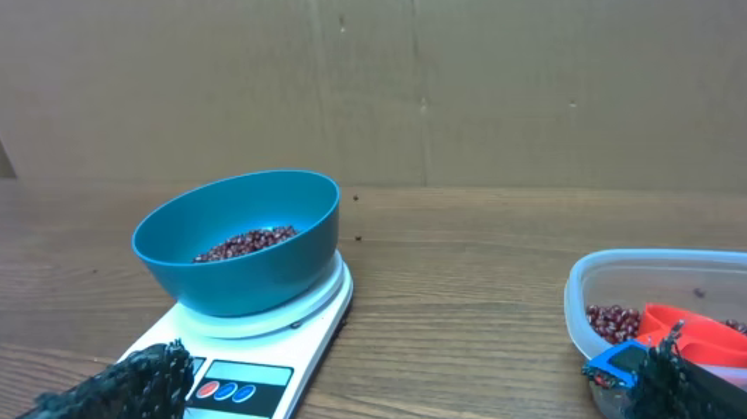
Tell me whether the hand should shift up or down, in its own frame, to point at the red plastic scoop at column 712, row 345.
You'd move down.
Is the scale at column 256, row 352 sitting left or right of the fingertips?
Pretty sure it's left.
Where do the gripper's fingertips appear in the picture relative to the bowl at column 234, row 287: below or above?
In the picture, the gripper's fingertips are below the bowl at column 234, row 287.
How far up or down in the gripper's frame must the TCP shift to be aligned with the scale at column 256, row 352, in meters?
Move 0.173 meters down.
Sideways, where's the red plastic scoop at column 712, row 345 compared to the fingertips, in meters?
Should be 0.167 meters to the right.
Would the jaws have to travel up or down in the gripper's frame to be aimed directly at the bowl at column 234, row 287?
Shift down.
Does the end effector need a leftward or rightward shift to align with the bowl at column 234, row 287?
For the bowl at column 234, row 287, it's left.
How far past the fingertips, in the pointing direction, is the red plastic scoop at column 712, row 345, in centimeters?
About 13.0 centimeters.
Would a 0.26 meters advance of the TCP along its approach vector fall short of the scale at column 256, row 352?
no
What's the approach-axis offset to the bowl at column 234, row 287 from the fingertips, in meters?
Approximately 0.195 meters.
